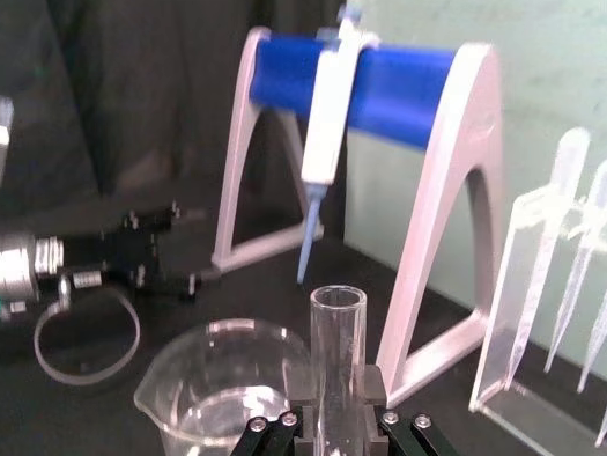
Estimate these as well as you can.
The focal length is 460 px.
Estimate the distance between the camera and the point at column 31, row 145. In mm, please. 701
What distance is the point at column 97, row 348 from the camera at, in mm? 450
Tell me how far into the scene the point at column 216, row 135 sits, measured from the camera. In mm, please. 886
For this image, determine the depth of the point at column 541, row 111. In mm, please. 668
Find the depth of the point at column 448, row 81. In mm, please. 306
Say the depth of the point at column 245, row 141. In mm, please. 535
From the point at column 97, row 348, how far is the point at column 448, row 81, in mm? 401
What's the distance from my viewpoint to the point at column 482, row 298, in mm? 444
